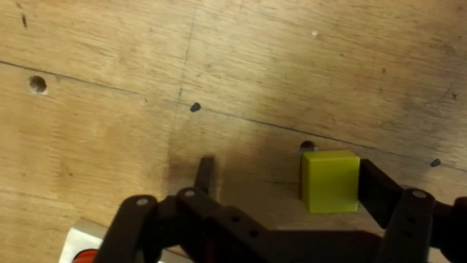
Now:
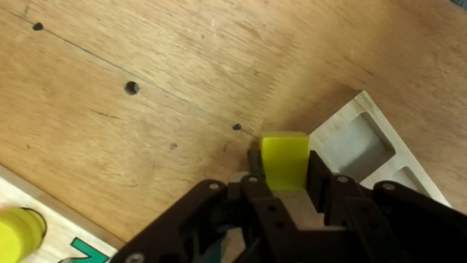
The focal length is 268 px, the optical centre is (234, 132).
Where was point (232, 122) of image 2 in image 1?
[428, 158]
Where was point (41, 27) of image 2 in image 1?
[199, 107]
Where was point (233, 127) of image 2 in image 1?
[431, 164]
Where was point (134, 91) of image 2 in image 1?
[310, 151]
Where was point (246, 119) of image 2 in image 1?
[445, 152]
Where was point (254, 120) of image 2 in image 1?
[457, 150]
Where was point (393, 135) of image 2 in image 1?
out of view
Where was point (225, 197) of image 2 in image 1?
on the gripper
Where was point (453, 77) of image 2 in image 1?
out of view
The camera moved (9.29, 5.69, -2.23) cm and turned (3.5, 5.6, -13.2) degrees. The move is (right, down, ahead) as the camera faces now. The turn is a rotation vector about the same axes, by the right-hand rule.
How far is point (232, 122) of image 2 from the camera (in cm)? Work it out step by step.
In image 1: (428, 158)
Lens distortion: small
Without the rotation = (428, 158) rotated by (-3.5, -5.6, 13.2) degrees = (381, 211)
Parallax in x = 381 - 232 = 149 px
Pixels from centre = 381 - 234 = 147 px
Depth = (focal length * move right - pixels from centre * move ahead) / parallax = (268 * 9.29 - 147 * (-2.23)) / 149 = (2489.72 - (-327.81)) / 149 = 2817.53 / 149 = 18.9 cm
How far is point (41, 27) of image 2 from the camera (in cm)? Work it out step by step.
In image 1: (199, 107)
Lens distortion: small
Without the rotation = (199, 107) rotated by (-3.5, -5.6, 13.2) degrees = (177, 113)
Parallax in x = 177 - 41 = 136 px
Pixels from centre = 177 - 234 = -57 px
Depth = (focal length * move right - pixels from centre * move ahead) / parallax = (268 * 9.29 - (-57) * (-2.23)) / 136 = (2489.72 - 127.11) / 136 = 2362.61 / 136 = 17.4 cm
